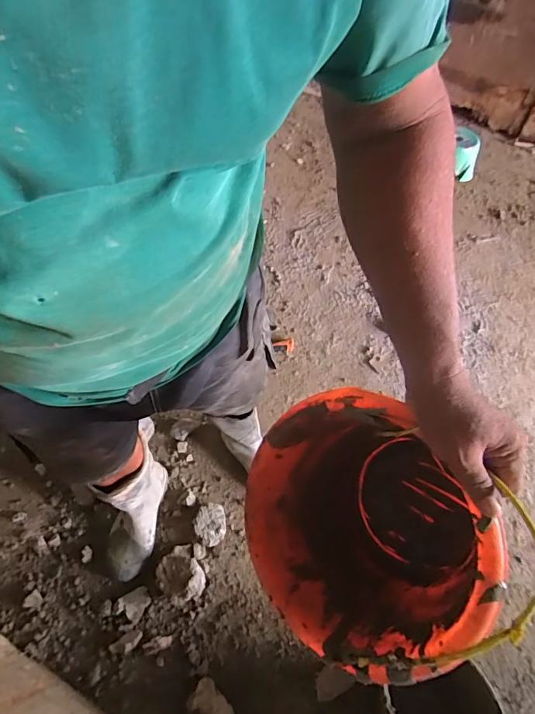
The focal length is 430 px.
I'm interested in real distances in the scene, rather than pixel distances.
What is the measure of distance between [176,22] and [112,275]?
0.130 m

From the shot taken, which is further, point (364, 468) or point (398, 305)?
point (364, 468)

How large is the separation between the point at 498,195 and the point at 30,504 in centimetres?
220.6

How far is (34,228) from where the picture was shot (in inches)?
8.81

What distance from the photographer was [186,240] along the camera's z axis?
26.8 cm

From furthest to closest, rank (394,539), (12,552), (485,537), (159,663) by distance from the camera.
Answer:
(12,552) → (159,663) → (394,539) → (485,537)

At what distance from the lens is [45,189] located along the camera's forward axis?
0.195 metres

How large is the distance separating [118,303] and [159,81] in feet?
0.413

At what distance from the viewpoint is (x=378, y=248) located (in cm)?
38.5

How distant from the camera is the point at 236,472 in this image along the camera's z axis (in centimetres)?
120.0

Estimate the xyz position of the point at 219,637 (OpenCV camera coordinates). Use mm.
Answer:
(-110, 637, 985)

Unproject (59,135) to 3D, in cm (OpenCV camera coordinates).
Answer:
(-8.7, -9.2, 18.1)

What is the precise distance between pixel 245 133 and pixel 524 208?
213.1cm

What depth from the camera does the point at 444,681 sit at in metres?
0.855

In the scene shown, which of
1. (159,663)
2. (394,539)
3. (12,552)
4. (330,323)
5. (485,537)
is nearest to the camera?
(485,537)

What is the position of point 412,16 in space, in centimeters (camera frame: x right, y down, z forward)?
(8.2, -19.2, 24.5)

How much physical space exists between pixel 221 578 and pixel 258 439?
1.136 feet

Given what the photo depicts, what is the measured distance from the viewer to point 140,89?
183 millimetres

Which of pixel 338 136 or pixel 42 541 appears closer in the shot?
pixel 338 136

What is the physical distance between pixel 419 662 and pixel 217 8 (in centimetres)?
48.2

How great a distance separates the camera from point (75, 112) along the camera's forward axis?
17.7 centimetres

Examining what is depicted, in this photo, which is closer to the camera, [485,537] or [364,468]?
[485,537]

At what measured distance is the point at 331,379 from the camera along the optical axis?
137.1 centimetres
